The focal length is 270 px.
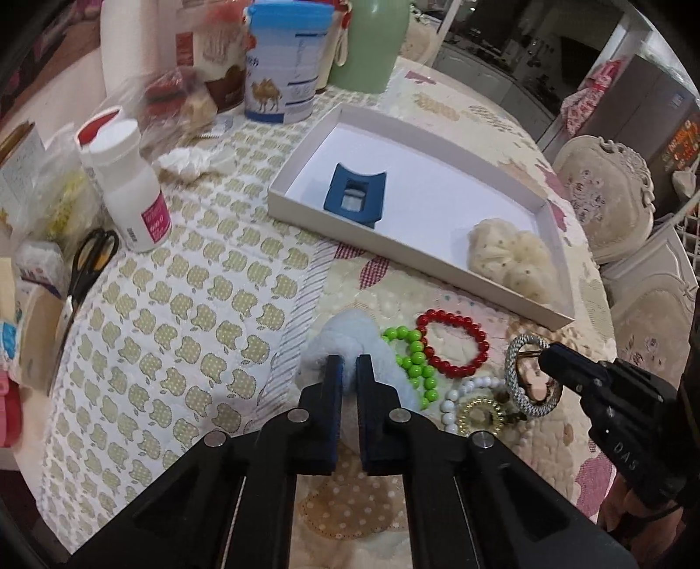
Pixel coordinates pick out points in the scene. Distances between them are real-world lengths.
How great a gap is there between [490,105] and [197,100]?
2.671ft

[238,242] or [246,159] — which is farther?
[246,159]

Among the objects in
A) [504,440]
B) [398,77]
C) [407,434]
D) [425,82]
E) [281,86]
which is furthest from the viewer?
[425,82]

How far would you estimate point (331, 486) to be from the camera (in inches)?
5.75

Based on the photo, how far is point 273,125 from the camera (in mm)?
291

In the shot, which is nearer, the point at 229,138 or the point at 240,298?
the point at 240,298

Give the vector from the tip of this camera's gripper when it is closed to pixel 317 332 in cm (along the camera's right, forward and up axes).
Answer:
(-2.3, 6.1, 0.7)

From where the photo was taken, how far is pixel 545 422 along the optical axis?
0.645ft

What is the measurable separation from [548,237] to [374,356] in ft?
1.114

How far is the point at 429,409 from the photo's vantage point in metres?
0.183

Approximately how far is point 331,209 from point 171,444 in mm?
213

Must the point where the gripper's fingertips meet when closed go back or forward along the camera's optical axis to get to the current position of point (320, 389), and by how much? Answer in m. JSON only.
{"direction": "back", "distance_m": 0.035}

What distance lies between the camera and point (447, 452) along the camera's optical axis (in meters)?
0.063

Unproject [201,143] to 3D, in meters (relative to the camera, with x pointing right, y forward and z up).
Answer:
(-0.182, 0.253, 0.183)

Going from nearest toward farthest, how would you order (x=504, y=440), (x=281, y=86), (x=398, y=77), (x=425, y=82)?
(x=504, y=440) → (x=281, y=86) → (x=398, y=77) → (x=425, y=82)

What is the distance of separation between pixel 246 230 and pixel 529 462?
33.9 centimetres

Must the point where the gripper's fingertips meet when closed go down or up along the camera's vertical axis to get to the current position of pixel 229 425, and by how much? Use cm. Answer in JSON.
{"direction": "down", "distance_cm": 5.2}

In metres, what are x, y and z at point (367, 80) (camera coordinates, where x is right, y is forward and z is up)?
(0.031, 0.373, 0.384)

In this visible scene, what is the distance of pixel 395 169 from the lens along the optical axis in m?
0.293

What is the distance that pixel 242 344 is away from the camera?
0.575ft

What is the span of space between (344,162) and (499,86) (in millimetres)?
3382

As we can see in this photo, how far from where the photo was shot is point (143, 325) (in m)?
0.158

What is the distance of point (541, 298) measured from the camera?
0.209 m

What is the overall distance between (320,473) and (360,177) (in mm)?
237

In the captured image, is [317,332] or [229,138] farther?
[229,138]

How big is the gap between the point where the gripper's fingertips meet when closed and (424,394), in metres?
0.088

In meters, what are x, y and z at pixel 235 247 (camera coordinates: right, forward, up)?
(-0.095, 0.206, 0.038)
